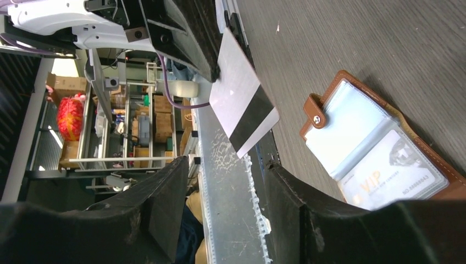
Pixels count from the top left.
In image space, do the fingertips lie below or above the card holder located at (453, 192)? Above
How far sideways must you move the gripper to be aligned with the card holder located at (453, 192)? Right 16.3 cm
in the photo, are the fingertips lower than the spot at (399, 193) No
